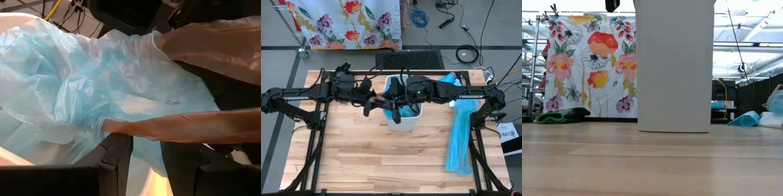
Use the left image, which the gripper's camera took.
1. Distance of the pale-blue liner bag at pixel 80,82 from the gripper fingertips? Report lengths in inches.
2.6
